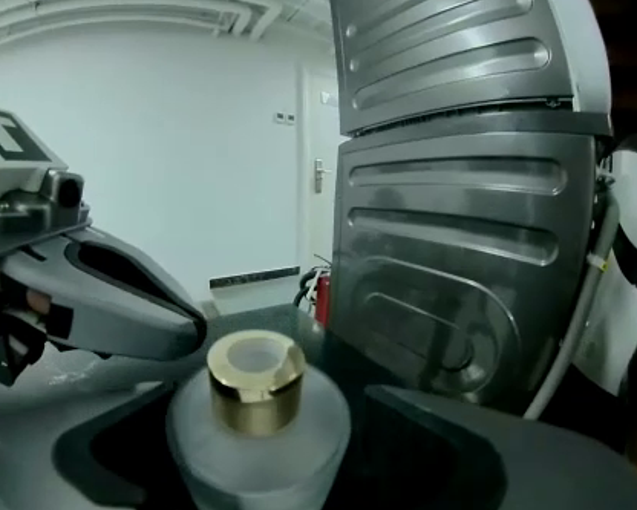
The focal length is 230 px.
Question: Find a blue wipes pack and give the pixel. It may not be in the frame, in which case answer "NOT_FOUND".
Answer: NOT_FOUND

